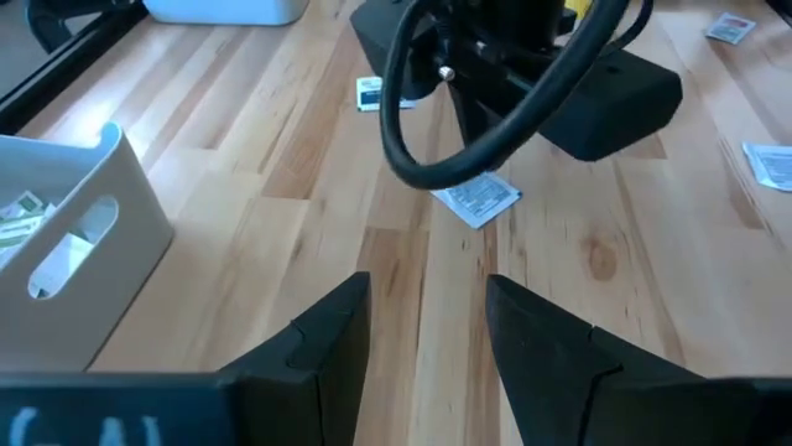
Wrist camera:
Would the small white square at pixel column 478, row 197 remain out ahead of the end effector after it moves 7 centimeters forward?
yep
Does the small white square at pixel column 478, row 197 lie on the left-hand or right-hand side of the gripper? Reply in plain English.
My answer: right.
